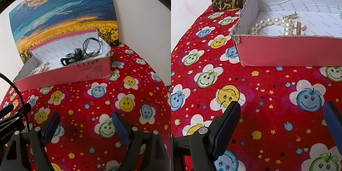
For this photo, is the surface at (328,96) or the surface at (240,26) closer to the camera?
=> surface at (328,96)
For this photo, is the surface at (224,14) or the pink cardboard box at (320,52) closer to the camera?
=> pink cardboard box at (320,52)
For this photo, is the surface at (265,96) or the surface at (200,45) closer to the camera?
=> surface at (265,96)
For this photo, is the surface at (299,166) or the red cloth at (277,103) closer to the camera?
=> surface at (299,166)
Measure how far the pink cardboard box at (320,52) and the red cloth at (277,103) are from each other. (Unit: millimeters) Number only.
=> 72
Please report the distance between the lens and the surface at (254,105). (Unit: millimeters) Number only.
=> 140
